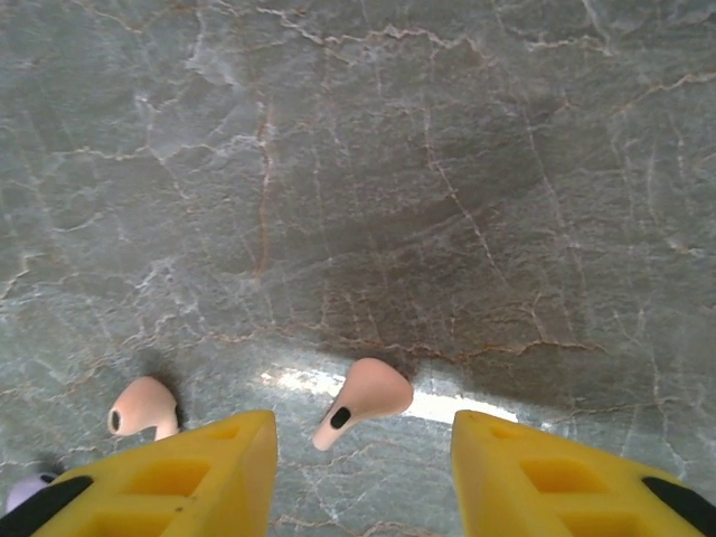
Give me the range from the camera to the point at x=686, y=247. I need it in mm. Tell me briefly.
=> Depth: 87 millimeters.
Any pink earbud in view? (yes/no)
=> yes
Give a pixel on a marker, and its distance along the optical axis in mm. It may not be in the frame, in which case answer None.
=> None
